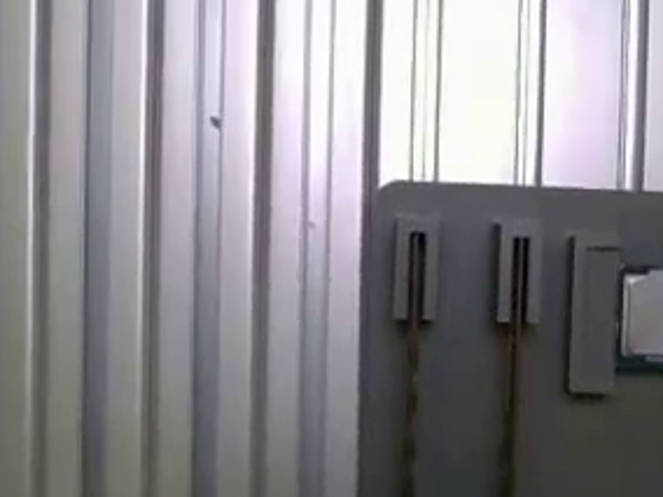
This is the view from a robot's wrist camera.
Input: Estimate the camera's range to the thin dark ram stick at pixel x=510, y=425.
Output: 32.8 centimeters.
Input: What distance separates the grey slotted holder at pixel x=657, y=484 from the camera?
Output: 32.7 centimeters.
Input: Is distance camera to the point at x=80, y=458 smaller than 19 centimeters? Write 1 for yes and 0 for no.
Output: 0
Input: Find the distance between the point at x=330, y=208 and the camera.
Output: 34.5 centimeters.
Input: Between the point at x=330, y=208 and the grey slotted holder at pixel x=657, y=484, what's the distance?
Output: 15.9 centimeters.
